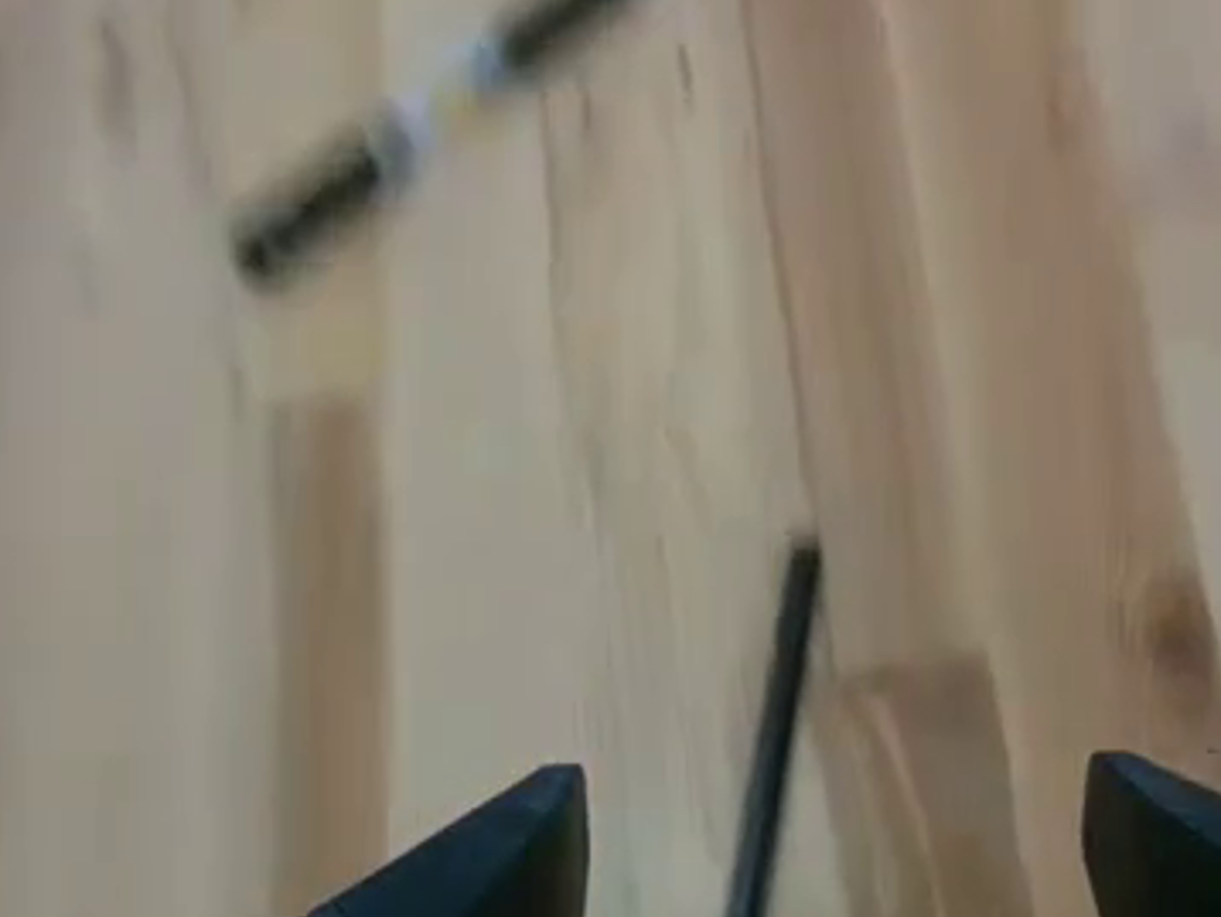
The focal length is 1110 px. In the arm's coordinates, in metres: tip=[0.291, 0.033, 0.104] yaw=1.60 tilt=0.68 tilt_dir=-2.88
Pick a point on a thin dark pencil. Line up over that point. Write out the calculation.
Thin dark pencil: at (752, 857)
Going straight down, the gripper lands at: (891, 886)
Offset right in the image ≈ -0.028 m
Offset up in the image ≈ 0.007 m
Image right, in the arm's axes = (cos(yaw), sin(yaw)) = (cos(1.60), sin(1.60)) = (-0.029, 1.000)
Image up, in the arm's axes = (-sin(yaw), cos(yaw)) = (-1.000, -0.029)
Move = offset right × image right + offset up × image up = -0.028 × (-0.029, 1.000) + 0.007 × (-1.000, -0.029) = (-0.006, -0.028) m
Goal = tip + move = (0.291, 0.033) + (-0.006, -0.028) = (0.285, 0.005) m
Length of the move = √((-0.006)² + (-0.028)²) = 0.029 m
Lined up already (within 0.02 m)? 0.029 ≥ 0.02, so no
